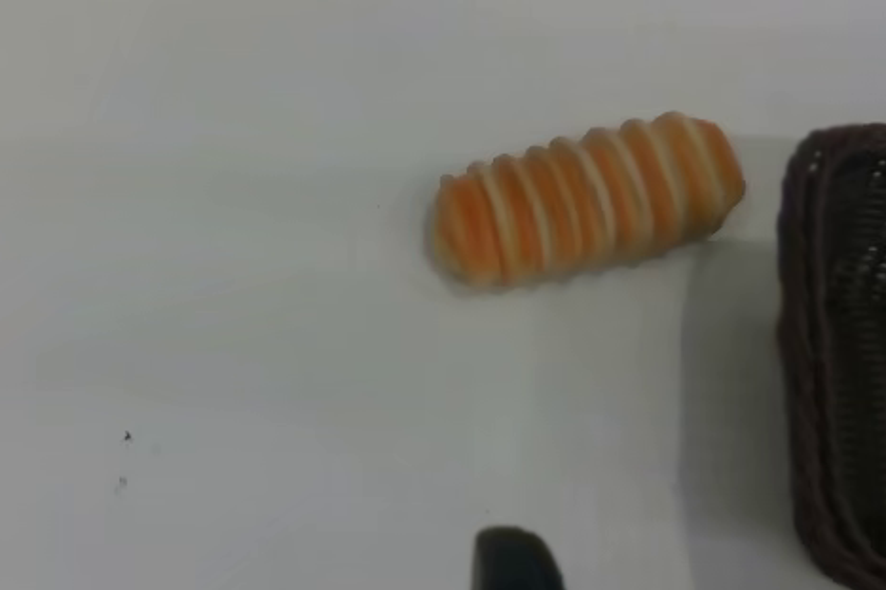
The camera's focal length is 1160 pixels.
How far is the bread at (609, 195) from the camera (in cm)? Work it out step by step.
Physical size ~ 14.5 cm
Edge pixels: (431, 240), (737, 164)
Size in the image = sqrt((737 - 431)**2 + (240 - 164)**2) = 315 px
Distance from the camera = focal length * physical size / size in the image = 1160 * 14.5 / 315 = 53.4 cm
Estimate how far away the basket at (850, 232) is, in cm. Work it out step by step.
Physical size ~ 18.1 cm
Edge pixels: (850, 128), (850, 587)
Size in the image = 587 - 128 = 459 px
Distance from the camera = focal length * physical size / size in the image = 1160 * 18.1 / 459 = 45.7 cm
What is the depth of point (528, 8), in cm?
61.5
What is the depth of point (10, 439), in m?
0.498
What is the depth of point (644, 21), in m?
0.614
